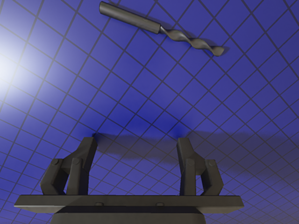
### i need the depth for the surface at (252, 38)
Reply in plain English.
Roughly 9.2cm from the viewpoint.

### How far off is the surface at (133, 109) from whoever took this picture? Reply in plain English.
I'd say 11.0cm.

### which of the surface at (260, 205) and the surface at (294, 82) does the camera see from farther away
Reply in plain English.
It's the surface at (260, 205).

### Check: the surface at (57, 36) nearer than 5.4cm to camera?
No

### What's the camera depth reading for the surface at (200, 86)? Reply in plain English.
Roughly 10.5cm from the viewpoint.

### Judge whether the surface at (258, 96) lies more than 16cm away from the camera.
No

